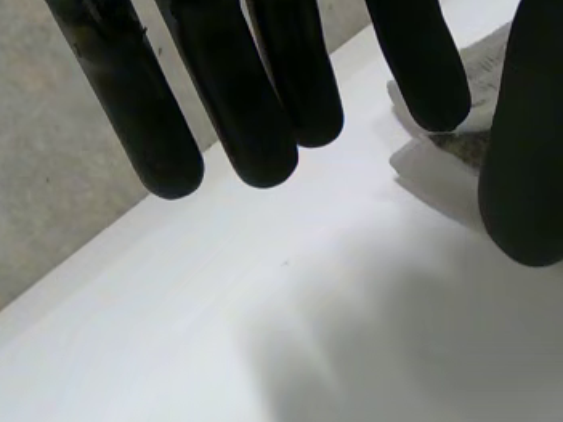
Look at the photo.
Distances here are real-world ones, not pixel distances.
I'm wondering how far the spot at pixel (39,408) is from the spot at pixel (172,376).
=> approximately 4.1 inches
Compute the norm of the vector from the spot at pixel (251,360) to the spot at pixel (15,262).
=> approximately 18.3 inches
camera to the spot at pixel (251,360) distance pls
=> approximately 8.8 inches
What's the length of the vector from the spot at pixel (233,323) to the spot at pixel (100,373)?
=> approximately 3.4 inches
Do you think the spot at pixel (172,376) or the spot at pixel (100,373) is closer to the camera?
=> the spot at pixel (172,376)
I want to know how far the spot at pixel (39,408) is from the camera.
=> approximately 12.6 inches
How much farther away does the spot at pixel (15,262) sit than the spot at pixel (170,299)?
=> approximately 11.5 inches
